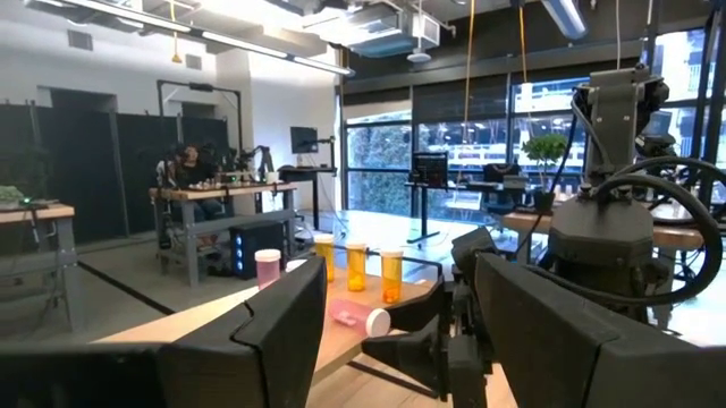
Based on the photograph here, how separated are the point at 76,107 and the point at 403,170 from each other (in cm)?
360.1

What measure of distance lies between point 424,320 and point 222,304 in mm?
227

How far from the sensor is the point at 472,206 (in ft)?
14.424

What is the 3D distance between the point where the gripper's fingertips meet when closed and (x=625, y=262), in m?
0.192

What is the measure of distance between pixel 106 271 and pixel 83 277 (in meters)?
0.192

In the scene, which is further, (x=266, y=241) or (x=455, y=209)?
(x=455, y=209)

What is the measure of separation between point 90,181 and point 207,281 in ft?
5.425

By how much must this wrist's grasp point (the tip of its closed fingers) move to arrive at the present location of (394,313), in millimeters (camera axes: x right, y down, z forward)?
(17, 84, 248)

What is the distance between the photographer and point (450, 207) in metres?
4.529

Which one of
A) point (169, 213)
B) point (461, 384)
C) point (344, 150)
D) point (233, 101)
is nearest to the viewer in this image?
point (461, 384)

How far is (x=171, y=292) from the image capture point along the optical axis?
9.704 ft

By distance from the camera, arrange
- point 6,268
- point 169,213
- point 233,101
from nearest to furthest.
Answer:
1. point 6,268
2. point 169,213
3. point 233,101

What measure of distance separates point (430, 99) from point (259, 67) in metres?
2.087

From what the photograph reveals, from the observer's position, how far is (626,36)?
3.586 meters

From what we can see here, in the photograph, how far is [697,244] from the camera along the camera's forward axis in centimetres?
136.0

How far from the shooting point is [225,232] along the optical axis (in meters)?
3.536

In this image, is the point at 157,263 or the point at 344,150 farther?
the point at 344,150

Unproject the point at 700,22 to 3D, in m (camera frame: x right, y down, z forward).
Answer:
(2.947, -1.640, 3.225)

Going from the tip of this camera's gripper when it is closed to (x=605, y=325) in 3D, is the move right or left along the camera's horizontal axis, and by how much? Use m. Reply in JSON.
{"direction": "right", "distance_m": 0.031}

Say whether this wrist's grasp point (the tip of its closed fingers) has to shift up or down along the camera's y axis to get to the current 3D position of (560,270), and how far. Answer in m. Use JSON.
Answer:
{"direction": "down", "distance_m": 0.025}

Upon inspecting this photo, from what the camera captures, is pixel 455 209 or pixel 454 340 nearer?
pixel 454 340

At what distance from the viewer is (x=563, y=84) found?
12.968ft

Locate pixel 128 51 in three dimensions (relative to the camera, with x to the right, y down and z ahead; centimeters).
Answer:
(-252.9, -165.9, 386.5)

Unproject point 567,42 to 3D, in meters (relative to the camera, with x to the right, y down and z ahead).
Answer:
(2.117, -1.740, 3.836)

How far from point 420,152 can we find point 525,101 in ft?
4.291

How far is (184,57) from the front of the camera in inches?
166.79

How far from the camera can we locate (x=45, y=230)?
2.395 meters
